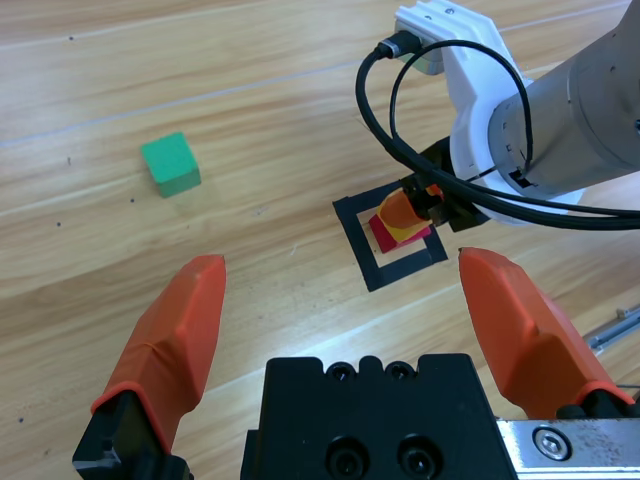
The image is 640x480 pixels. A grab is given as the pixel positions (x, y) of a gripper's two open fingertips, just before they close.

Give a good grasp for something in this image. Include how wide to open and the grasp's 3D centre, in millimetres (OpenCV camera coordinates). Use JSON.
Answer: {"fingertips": [[142, 181], [204, 158]], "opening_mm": 62, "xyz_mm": [-141, -71, 383]}

